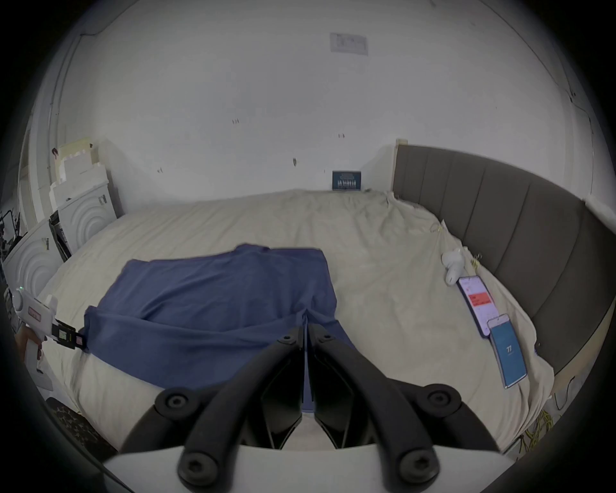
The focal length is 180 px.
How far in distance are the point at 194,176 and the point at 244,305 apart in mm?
1089

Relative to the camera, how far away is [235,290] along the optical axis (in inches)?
13.58

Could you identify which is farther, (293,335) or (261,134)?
(261,134)

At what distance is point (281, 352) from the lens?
0.074m

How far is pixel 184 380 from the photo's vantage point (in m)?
0.183

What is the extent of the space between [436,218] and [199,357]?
753mm

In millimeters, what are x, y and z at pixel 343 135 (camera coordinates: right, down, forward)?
(198, -638, 905)

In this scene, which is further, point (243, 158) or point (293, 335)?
point (243, 158)

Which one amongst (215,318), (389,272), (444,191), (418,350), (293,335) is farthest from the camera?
(444,191)

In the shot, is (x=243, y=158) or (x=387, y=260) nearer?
(x=387, y=260)

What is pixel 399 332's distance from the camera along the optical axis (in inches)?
10.29

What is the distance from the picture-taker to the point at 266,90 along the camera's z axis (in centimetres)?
75.5

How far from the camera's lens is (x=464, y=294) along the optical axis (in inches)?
11.67

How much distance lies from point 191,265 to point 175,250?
0.141 m

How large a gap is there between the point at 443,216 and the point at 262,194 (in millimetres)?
937

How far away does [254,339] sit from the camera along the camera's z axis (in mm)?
252

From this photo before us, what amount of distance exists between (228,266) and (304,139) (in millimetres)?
848

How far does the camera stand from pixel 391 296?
325 mm

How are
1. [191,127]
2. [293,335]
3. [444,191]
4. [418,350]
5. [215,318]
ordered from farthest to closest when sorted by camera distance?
[191,127]
[444,191]
[215,318]
[418,350]
[293,335]

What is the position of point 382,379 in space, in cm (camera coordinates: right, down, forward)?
(2.7, 4.9, 5.2)

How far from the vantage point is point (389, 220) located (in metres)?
0.601

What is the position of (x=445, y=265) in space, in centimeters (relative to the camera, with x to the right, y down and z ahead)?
(34.7, 4.8, 37.7)

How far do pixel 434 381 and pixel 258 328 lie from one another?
0.290 meters
